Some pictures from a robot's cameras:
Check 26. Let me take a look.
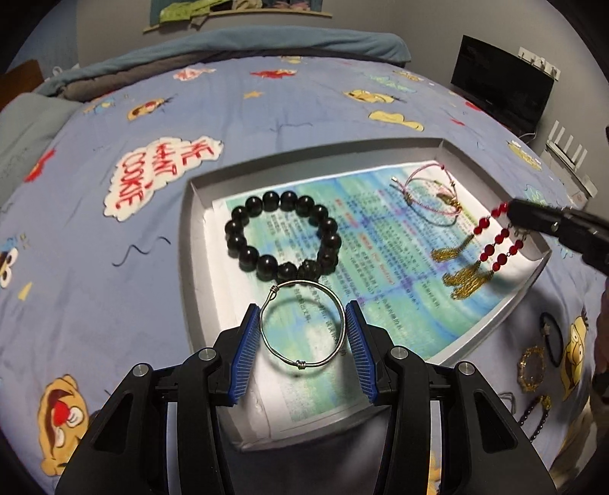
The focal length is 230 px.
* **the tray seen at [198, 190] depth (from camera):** 17.7 centimetres
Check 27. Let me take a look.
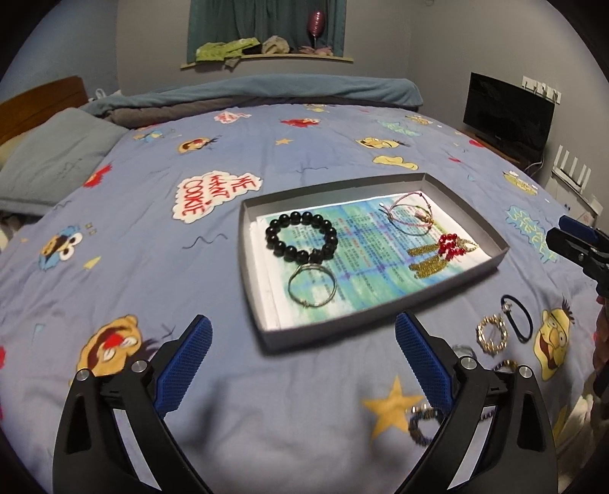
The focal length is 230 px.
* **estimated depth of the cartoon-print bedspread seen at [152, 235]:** 27.4 centimetres
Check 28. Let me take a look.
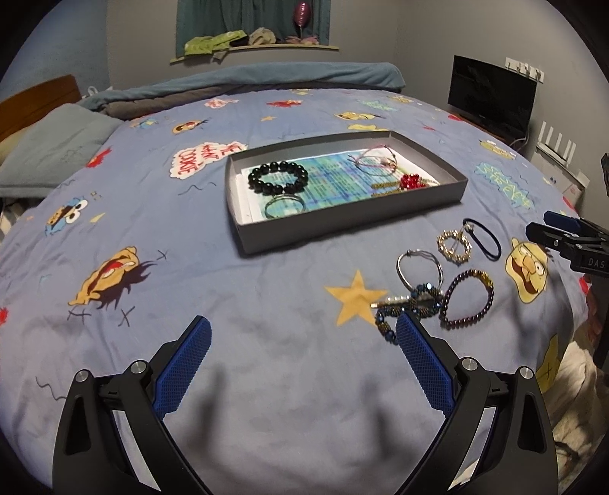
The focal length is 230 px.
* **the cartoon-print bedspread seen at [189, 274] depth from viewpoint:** 19.4 centimetres
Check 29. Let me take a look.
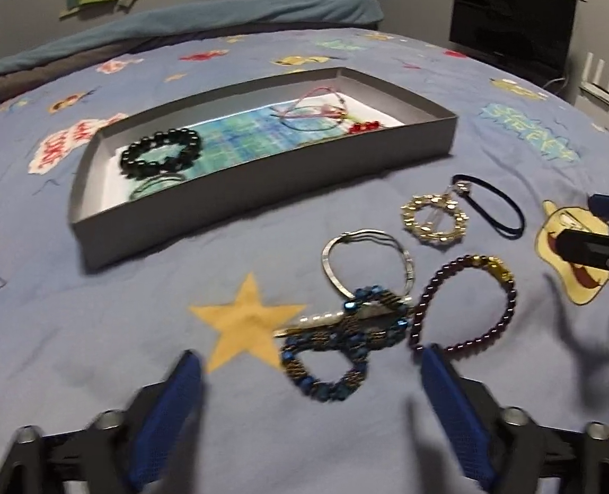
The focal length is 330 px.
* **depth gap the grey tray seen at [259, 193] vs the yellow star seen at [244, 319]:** 5.0 centimetres
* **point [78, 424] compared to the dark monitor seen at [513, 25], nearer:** Point [78, 424]
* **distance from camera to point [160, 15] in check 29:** 85.7 centimetres
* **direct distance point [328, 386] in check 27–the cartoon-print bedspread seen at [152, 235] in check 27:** 28.3 centimetres
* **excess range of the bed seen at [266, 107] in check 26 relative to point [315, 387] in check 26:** 21.9 centimetres
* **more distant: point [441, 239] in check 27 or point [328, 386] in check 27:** Point [441, 239] in check 27
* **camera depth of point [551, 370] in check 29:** 12.7 centimetres
